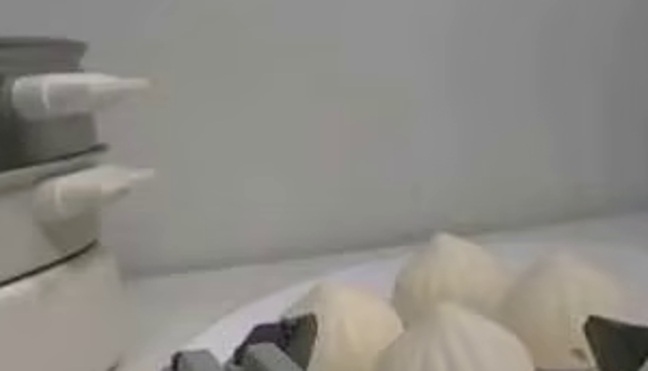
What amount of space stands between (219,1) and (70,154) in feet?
1.051

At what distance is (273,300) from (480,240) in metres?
0.273

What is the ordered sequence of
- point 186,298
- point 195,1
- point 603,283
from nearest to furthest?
point 603,283 → point 186,298 → point 195,1

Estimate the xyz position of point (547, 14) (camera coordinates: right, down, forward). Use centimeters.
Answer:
(22.4, -17.1, 68.9)

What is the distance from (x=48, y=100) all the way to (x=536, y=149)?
18.78 inches

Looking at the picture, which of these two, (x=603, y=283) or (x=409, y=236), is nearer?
(x=603, y=283)

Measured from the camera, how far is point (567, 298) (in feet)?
1.220

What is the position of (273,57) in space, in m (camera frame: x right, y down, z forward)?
(-0.048, -0.128, 0.726)

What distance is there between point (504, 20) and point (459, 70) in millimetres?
67

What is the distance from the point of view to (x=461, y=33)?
2.300 ft

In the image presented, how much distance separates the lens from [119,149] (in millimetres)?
764

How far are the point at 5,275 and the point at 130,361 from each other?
13.3 centimetres

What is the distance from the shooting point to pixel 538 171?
72.1 cm

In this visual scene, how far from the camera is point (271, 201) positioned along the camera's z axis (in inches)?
29.53

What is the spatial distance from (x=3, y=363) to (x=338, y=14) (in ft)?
1.450

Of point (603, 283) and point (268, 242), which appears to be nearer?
point (603, 283)

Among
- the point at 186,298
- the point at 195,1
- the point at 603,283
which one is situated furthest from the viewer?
the point at 195,1

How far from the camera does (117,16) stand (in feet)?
2.410

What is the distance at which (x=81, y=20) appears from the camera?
0.740 m

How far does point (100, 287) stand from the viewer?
0.471m

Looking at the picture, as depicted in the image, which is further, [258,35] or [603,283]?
[258,35]

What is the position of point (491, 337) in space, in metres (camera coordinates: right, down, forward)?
(0.077, 0.069, 0.321)

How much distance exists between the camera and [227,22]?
2.375 ft
